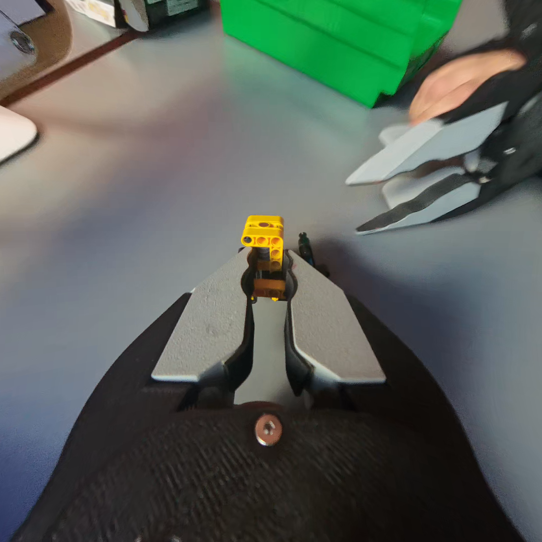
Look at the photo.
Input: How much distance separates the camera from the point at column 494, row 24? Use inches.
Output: ~21.4 inches
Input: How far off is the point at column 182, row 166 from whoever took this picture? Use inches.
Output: ~8.8 inches
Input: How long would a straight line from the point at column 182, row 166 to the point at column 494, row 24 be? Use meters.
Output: ~0.850 meters
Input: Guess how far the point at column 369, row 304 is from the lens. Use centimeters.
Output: ~18.4 centimeters
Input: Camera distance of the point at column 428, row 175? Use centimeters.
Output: ~21.1 centimeters
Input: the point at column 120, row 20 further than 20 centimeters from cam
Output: Yes
